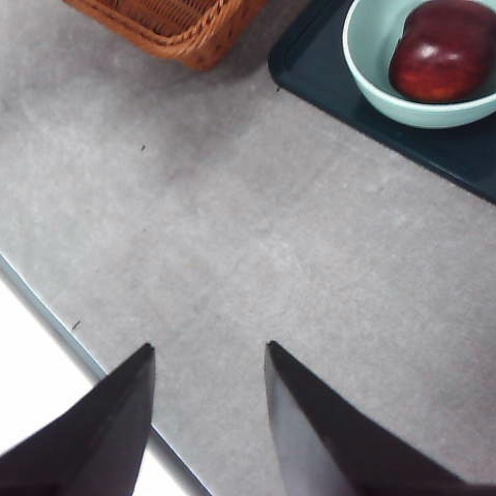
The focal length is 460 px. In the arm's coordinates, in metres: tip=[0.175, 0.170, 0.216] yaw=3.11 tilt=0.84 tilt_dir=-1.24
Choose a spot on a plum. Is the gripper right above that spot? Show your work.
Plum: at (446, 50)
Spot straight below the gripper: (320, 409)
Offset right in the picture ≈ 0.099 m
Offset up in the picture ≈ 0.195 m
Picture right, in the arm's axes = (cos(yaw), sin(yaw)) = (cos(3.11), sin(3.11)) = (-1.000, 0.032)
Picture up, in the arm's axes = (-sin(yaw), cos(yaw)) = (-0.032, -1.000)
Move = offset right × picture right + offset up × picture up = 0.099 × (-1.000, 0.032) + 0.195 × (-0.032, -1.000) = (-0.105, -0.192) m
Goal = tip + move = (0.175, 0.170) + (-0.105, -0.192) = (0.070, -0.022) m
Length of the move = √((-0.105)² + (-0.192)²) = 0.219 m
Lined up (within 0.02 m)? 0.219 ≥ 0.02, so no
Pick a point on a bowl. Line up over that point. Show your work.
Bowl: at (375, 72)
Spot straight below the gripper: (320, 409)
Offset right in the picture ≈ 0.060 m
Offset up in the picture ≈ 0.219 m
Picture right, in the arm's axes = (cos(yaw), sin(yaw)) = (cos(3.11), sin(3.11)) = (-1.000, 0.032)
Picture up, in the arm's axes = (-sin(yaw), cos(yaw)) = (-0.032, -1.000)
Move = offset right × picture right + offset up × picture up = 0.060 × (-1.000, 0.032) + 0.219 × (-0.032, -1.000) = (-0.067, -0.217) m
Goal = tip + move = (0.175, 0.170) + (-0.067, -0.217) = (0.108, -0.047) m
Length of the move = √((-0.067)² + (-0.217)²) = 0.227 m
Lined up before the move (within 0.02 m)? 0.227 ≥ 0.02, so no
